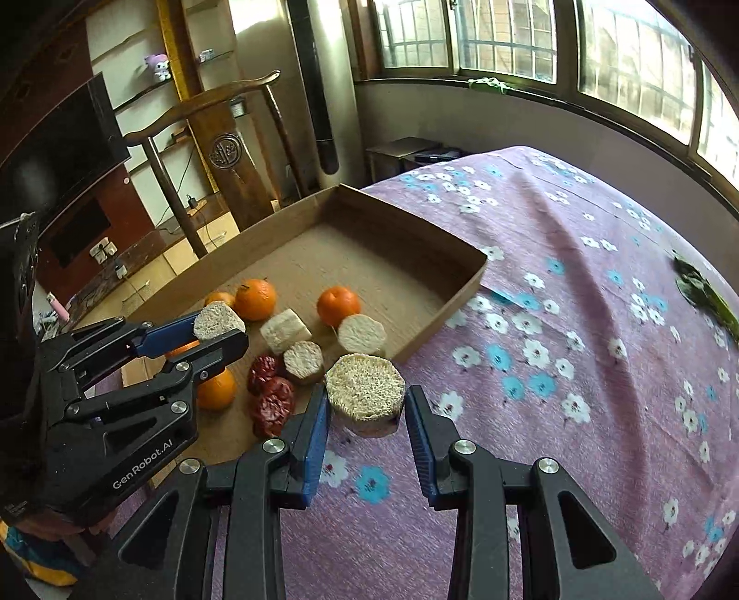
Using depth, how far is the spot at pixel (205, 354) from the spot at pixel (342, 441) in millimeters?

~103 millimetres

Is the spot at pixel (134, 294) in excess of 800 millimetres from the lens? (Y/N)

Y

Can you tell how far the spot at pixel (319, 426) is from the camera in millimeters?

~92 millimetres

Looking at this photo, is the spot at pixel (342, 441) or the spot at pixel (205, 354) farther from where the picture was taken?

The spot at pixel (342, 441)

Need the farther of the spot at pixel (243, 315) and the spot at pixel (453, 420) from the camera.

The spot at pixel (243, 315)

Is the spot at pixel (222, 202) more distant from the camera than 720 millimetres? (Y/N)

Y

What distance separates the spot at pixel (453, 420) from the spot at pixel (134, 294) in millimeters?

~1819 millimetres

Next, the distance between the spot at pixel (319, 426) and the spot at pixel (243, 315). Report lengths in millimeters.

~168 millimetres

